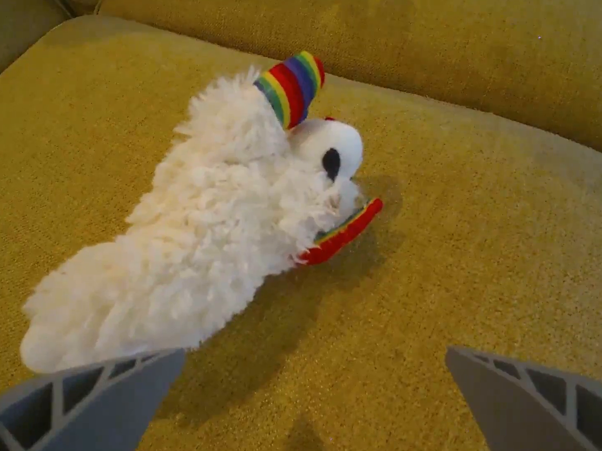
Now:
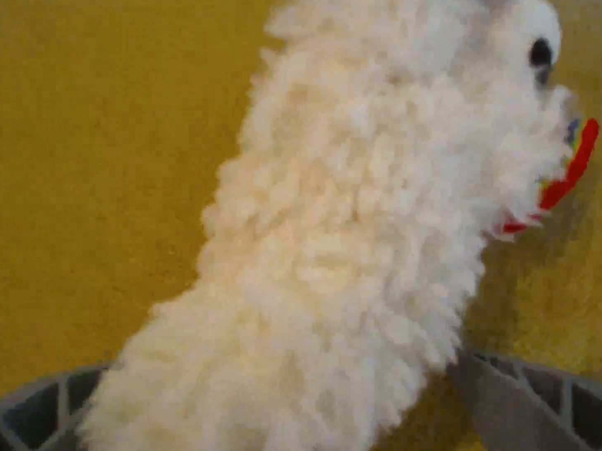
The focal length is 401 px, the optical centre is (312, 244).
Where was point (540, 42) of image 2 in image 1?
[331, 152]
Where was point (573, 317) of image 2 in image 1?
[352, 326]
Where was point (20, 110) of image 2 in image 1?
[51, 142]
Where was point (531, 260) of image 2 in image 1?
[336, 286]
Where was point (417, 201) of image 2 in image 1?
[218, 220]
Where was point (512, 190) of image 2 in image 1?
[290, 228]
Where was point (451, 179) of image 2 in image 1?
[242, 214]
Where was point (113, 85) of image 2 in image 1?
[118, 138]
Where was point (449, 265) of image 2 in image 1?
[229, 253]
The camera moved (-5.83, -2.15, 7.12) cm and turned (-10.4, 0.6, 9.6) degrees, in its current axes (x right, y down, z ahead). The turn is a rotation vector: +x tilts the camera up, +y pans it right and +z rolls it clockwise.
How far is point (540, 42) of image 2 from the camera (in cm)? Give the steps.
In image 1: (331, 152)
Lens distortion: too large to triangulate
Depth ≈ 9.2 cm
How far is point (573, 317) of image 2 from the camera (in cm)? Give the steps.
In image 1: (352, 326)
Lens distortion: too large to triangulate
Depth ≈ 11.3 cm
